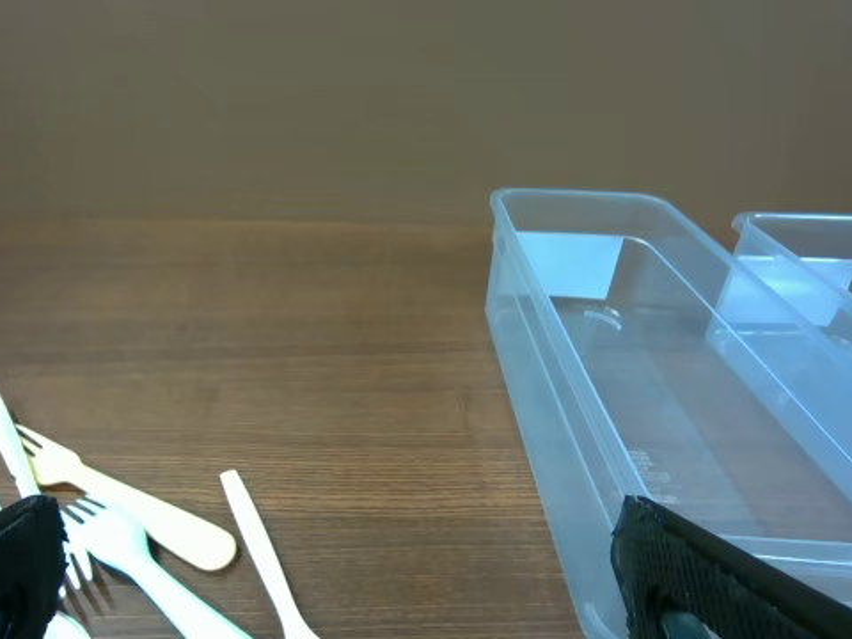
On which side, left or right, of the fingers is the white fork at (114, 535)? Return JSON.

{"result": "left"}

How far should I advance the hand so its fingertips are level with the white fork at (114, 535) in cm? Return JSON.

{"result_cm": 12.6}

